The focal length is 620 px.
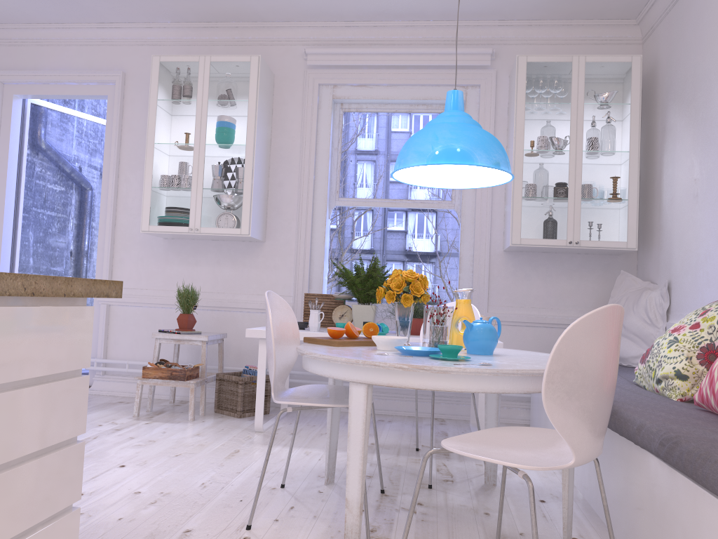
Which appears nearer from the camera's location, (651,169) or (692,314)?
(692,314)

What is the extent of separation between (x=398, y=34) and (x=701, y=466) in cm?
395

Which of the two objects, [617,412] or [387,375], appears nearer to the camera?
[387,375]

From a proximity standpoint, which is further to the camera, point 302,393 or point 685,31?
point 685,31

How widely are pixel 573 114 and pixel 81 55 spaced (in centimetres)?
386

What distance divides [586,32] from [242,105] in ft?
8.43

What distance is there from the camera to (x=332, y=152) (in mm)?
4898

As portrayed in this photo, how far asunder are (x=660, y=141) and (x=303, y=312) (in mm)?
2653

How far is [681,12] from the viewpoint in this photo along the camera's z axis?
12.6 ft

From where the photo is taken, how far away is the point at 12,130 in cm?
516

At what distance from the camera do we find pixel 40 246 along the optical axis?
5472mm

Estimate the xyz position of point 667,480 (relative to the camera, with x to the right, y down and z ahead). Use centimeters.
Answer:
(90, 61, 181)

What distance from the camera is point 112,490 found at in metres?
2.54

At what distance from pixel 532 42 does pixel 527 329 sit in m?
2.12

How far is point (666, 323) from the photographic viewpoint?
3.80 meters

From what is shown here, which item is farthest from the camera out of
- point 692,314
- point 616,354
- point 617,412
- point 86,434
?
point 86,434

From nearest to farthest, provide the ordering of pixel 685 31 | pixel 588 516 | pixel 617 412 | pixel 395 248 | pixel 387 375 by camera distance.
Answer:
pixel 387 375 → pixel 617 412 → pixel 588 516 → pixel 685 31 → pixel 395 248

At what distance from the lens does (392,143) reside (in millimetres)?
4860

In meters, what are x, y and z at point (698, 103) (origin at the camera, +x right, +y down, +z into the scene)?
(1.92, -0.94, 3.52)

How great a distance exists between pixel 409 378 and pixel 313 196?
9.90 ft

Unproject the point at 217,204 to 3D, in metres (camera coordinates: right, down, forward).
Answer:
(-1.01, -0.46, 4.43)

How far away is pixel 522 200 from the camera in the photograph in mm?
4182

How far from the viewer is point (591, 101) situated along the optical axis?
13.7 feet
